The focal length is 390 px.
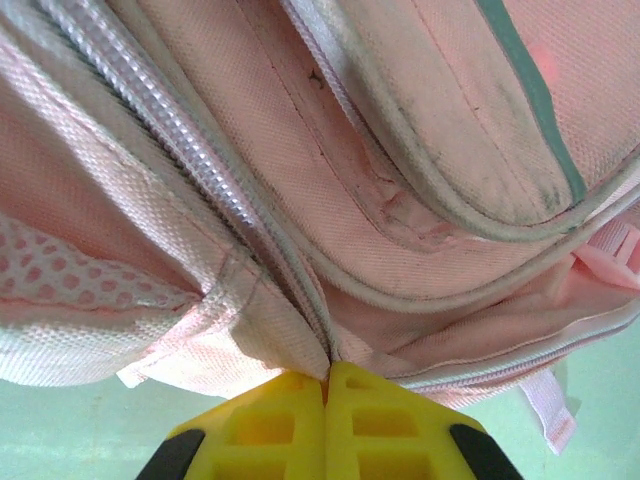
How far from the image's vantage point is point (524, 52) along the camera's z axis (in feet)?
0.34

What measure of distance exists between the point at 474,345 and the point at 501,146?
0.199 ft

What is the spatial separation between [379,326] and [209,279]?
0.06 m

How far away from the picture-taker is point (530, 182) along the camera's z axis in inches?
4.23

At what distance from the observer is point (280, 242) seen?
8.3 cm

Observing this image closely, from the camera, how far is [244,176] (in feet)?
0.26

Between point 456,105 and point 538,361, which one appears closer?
point 456,105

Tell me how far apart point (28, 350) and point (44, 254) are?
17 mm

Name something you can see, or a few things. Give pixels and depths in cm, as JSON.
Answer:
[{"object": "bag", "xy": [400, 200], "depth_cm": 10.3}]

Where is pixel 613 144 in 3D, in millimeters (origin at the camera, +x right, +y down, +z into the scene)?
(90, -29, 120)

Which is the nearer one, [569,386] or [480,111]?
[480,111]

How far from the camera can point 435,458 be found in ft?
0.18

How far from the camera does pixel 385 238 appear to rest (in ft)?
0.35

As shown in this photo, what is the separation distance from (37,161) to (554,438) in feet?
0.99

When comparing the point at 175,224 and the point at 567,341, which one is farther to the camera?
the point at 567,341

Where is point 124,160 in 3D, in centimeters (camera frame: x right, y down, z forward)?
(-3.5, -1.4, 7.1)

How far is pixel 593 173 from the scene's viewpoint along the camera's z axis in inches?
4.66

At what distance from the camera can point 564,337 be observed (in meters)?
0.13
